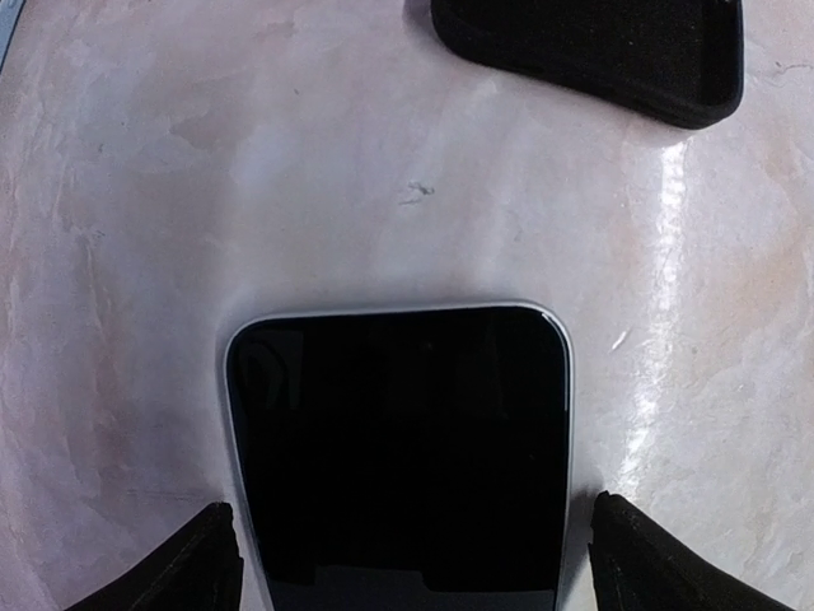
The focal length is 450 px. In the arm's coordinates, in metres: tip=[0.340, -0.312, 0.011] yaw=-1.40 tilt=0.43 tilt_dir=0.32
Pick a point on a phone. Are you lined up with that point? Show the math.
Phone: at (398, 452)
Where the gripper would land: (414, 528)
Error right in the picture ≈ -0.003 m
Error up in the picture ≈ 0.021 m
Picture right, in the arm's axes = (cos(yaw), sin(yaw)) = (cos(-1.40), sin(-1.40)) = (0.170, -0.985)
Picture up, in the arm's axes = (-sin(yaw), cos(yaw)) = (0.985, 0.170)
Move = error right * picture right + error up * picture up = -0.003 * (0.170, -0.985) + 0.021 * (0.985, 0.170) = (0.020, 0.007) m
Target = tip + move = (0.340, -0.312) + (0.020, 0.007) = (0.360, -0.305) m
Distance to move = sqrt(0.020^2 + 0.007^2) = 0.021 m
Lined up (within 0.02 m)? 0.021 >= 0.02, so no
